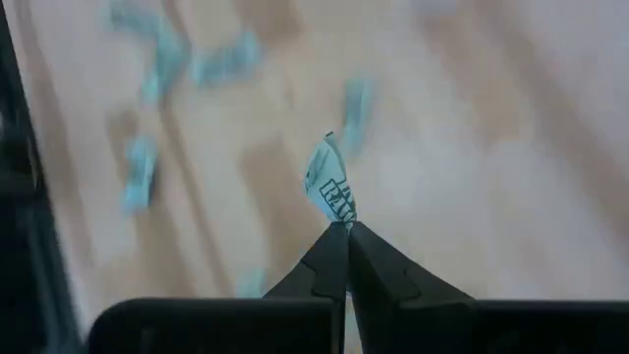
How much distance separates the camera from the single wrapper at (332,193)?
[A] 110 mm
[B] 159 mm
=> [A] 110 mm
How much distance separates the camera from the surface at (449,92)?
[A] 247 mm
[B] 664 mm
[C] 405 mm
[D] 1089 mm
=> [A] 247 mm
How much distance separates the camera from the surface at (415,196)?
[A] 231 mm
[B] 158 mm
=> [A] 231 mm
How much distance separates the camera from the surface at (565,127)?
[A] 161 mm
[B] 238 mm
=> [B] 238 mm
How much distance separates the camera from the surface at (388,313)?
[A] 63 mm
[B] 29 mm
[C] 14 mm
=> [A] 63 mm
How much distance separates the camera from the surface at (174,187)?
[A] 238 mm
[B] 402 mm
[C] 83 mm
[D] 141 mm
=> [A] 238 mm
